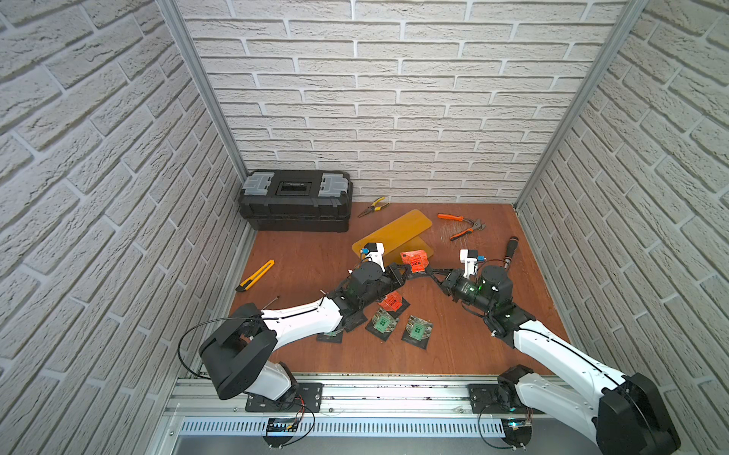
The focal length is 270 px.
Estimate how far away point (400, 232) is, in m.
0.956
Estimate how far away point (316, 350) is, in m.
0.843
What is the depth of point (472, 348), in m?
0.847
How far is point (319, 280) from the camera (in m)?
0.991
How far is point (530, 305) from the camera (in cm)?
93.7
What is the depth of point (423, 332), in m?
0.870
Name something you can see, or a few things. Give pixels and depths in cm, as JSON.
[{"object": "black orange screwdriver handle", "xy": [512, 242], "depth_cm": 108.1}, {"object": "orange black pliers", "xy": [477, 225], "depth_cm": 114.5}, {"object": "yellow utility knife", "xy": [255, 275], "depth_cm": 98.6}, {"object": "yellow black pliers", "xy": [366, 211], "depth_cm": 119.8}, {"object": "black plastic toolbox", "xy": [320, 201], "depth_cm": 100.3}]
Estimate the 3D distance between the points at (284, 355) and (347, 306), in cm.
35.1
